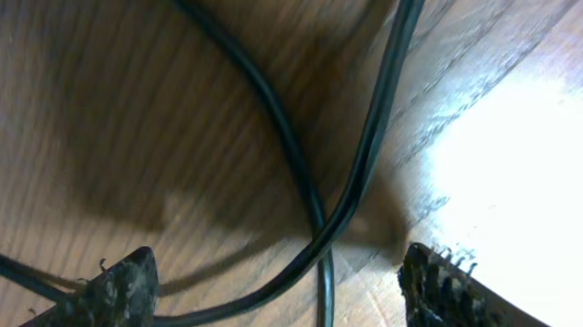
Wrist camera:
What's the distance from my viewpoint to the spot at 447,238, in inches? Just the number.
3.9

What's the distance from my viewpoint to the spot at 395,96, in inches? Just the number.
3.4

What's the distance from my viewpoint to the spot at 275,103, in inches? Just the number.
3.5

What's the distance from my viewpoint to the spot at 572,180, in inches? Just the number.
3.5

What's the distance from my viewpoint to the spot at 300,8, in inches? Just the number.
3.2

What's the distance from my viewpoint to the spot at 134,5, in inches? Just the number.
3.3

